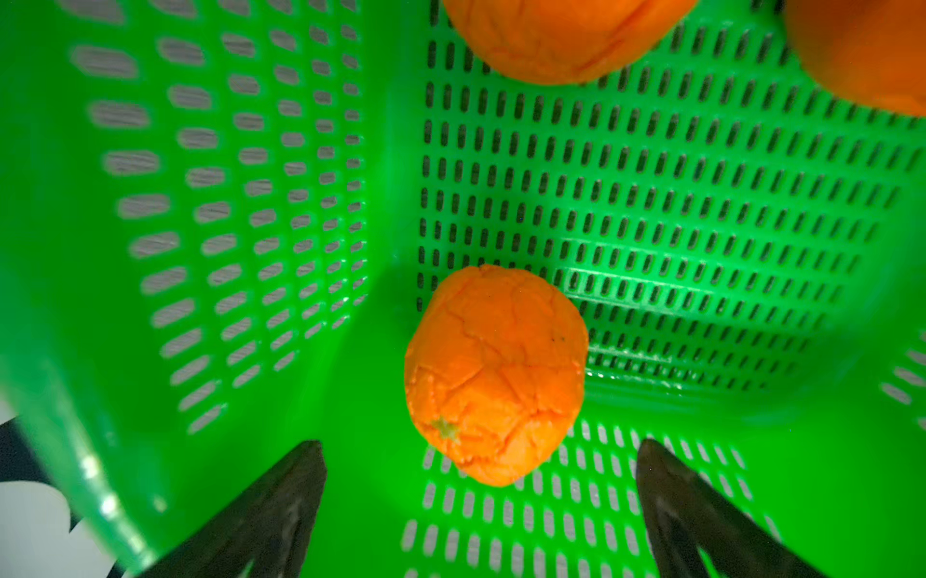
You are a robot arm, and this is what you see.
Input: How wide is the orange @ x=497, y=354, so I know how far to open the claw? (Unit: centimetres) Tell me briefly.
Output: Probably around 5.3cm.
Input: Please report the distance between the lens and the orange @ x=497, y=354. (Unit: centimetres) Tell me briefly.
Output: It's about 8.8cm away.
